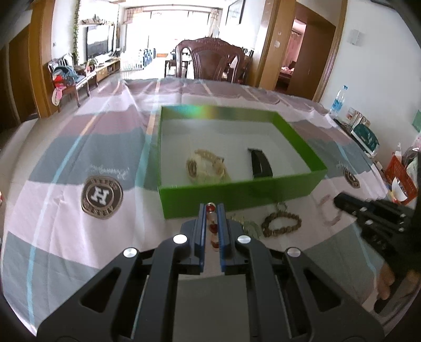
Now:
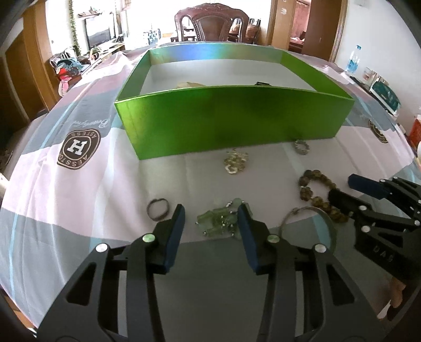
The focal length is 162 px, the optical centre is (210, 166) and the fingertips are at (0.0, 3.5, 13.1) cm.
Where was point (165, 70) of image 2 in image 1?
[175, 125]
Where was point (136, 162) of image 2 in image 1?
[163, 222]
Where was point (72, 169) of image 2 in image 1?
[100, 218]
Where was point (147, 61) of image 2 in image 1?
[161, 118]
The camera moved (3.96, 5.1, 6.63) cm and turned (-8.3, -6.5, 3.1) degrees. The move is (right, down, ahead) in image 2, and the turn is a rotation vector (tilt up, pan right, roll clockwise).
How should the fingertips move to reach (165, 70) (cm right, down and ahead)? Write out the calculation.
Same point in image 1: (175, 125)
Lens distortion: too large to triangulate
Depth: about 25.9 cm
Right of the camera: about -8.5 cm
Down from the camera: about -18.2 cm
From the fingertips = (right, down, depth) - fingertips = (-8.5, -18.2, 25.9) - (0.0, 3.5, 13.1) = (-8.5, -21.7, 12.8) cm
If I closed now, would that point be between the fingertips? no
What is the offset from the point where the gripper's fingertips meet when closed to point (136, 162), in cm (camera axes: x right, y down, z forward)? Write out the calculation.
Same point in image 1: (163, 222)
Lens distortion: small
Corrected for the turn = (163, 222) rotated by (8.3, 6.5, -3.1) degrees = (186, 198)
Disparity in x = 186 - 136 = 50 px
Pixels from centre = 186 - 210 = -24 px
Depth = (focal length * move right - pixels from centre * move ahead) / disparity = (162 * 3.96 - (-24) * 6.63) / 50 = (641.52 - (-159.12)) / 50 = 800.64 / 50 = 16.0 cm
Right of the camera: about -8.0 cm
Down from the camera: about -0.4 cm
From the fingertips = (right, down, depth) - fingertips = (-8.0, -0.4, 16.0) - (0.0, 3.5, 13.1) = (-8.0, -3.9, 2.9) cm
If I closed now, would that point be between the fingertips? no
